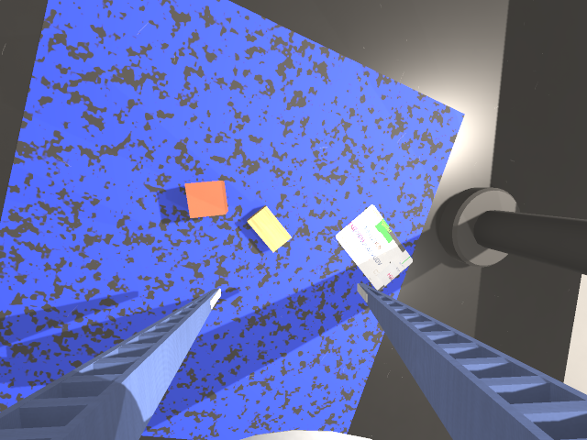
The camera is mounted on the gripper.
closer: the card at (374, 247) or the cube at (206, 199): The cube.
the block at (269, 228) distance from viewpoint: 22.7 cm.
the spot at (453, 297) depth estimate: 29.5 cm.
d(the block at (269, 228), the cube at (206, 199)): 6.2 cm.
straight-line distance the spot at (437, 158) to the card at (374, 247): 12.0 cm.
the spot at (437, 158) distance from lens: 26.3 cm.
